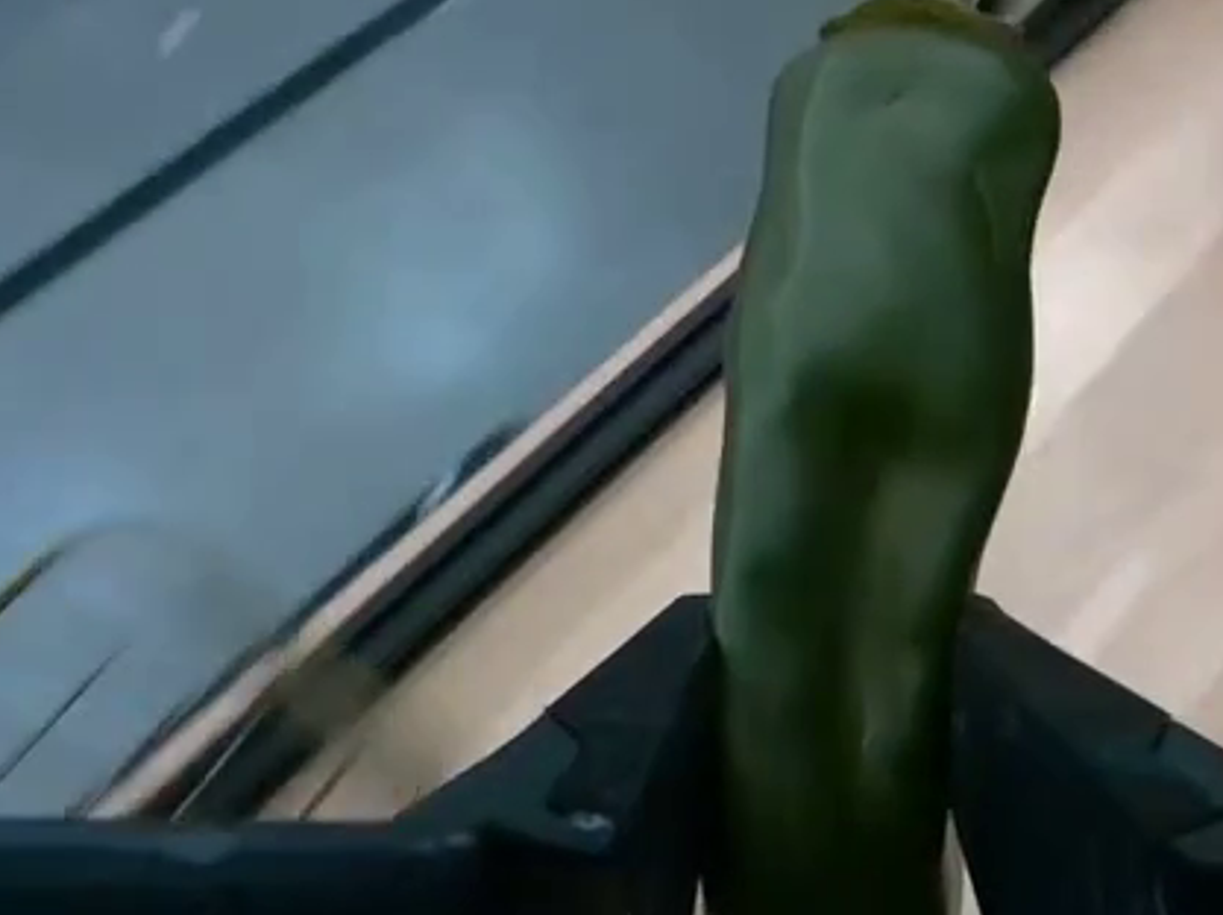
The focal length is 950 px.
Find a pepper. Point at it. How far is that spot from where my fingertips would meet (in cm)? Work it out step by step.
Where the fingertips would meet: pixel (818, 645), depth ≈ 11.0 cm
Pepper: pixel (881, 332), depth ≈ 8.8 cm
Forward = object depth − fingertip depth = 8.8 − 11.0 = -2.2 cm
Right of the fingertips ≈ 0.4 cm
Down from the fingertips ≈ -3.3 cm
Total distance = √(forward² + right² + down²) = √((-2.2)² + 0.4² + (-3.3)²) = 4.0 cm
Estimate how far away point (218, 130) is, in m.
1.483
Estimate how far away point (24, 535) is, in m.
1.171
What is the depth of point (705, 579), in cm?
32.9
